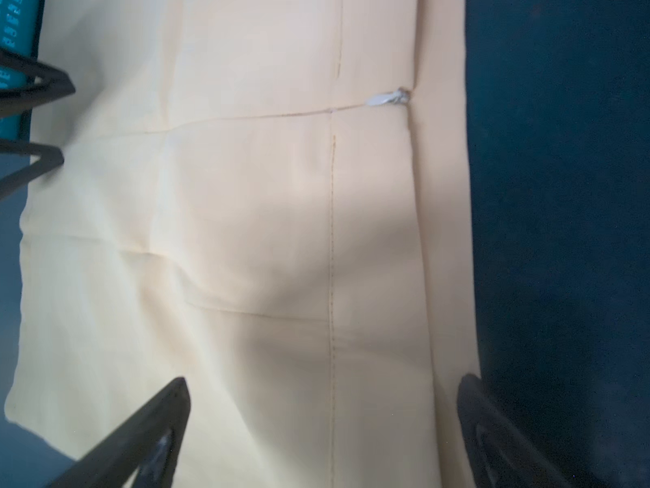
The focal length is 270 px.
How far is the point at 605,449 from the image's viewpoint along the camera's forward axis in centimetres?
8.3

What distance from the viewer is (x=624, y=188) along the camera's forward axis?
3.23 inches

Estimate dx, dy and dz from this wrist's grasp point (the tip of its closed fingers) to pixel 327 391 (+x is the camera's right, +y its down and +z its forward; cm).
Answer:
(0.3, 1.2, 2.5)

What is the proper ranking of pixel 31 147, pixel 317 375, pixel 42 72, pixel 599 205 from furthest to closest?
1. pixel 31 147
2. pixel 42 72
3. pixel 317 375
4. pixel 599 205

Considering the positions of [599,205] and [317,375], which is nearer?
[599,205]

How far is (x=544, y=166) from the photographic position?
90mm

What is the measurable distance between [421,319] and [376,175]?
2.18 inches

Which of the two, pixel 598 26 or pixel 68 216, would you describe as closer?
pixel 598 26

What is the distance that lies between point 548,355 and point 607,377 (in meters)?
0.014

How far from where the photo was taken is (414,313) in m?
0.108

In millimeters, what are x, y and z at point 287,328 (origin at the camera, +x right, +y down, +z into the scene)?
(-17, 36, 126)

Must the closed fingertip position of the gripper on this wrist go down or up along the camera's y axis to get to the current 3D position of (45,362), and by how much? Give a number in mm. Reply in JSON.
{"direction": "down", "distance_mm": 40}

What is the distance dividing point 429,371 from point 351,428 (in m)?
0.040

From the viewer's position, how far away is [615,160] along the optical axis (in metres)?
0.083

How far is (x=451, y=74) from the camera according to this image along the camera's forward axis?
0.336 feet

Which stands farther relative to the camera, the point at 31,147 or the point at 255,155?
the point at 31,147

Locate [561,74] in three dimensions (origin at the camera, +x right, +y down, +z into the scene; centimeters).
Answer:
(7.8, -5.2, 8.9)

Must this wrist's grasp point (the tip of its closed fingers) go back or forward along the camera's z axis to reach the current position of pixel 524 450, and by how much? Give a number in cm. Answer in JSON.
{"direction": "back", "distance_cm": 2.9}

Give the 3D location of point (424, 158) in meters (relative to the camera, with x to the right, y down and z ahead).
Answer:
(0.039, -0.031, 0.106)

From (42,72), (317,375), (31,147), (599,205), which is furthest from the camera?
(31,147)

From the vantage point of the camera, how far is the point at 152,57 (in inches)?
6.43

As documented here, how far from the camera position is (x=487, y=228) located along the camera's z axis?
98 mm

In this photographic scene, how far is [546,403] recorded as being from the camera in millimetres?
90

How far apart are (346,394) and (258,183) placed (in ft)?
0.308

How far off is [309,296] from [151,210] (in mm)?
103

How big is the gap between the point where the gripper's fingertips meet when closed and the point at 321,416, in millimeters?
34

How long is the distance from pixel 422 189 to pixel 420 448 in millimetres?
92
